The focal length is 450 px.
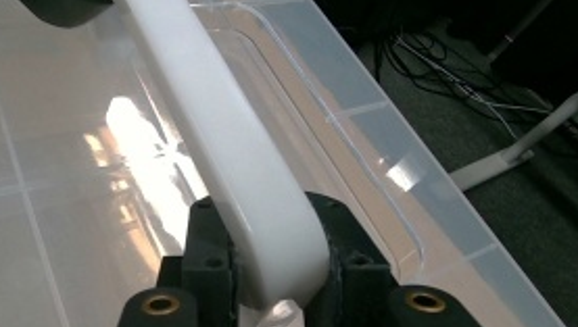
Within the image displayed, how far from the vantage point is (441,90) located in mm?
1765

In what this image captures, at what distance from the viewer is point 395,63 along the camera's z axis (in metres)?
1.765

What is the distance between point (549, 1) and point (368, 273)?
2.005 m

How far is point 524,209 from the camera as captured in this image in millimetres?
1542

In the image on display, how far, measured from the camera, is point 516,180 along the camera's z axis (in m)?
1.615

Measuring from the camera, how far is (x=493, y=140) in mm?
1698

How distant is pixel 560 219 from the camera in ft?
5.171

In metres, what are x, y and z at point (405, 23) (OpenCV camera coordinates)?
(0.429, -0.522, 1.824)

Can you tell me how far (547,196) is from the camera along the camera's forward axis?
1.621m

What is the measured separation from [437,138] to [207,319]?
1.603 meters

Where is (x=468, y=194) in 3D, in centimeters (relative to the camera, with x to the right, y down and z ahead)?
(54.7, 10.1, 148.5)

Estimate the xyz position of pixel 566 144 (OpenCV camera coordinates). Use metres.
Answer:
(1.022, -0.064, 1.849)

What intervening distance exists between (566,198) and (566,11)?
656 millimetres

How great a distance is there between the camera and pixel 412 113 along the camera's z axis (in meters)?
1.628

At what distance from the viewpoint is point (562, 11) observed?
69.48 inches

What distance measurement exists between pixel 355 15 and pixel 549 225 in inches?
36.06
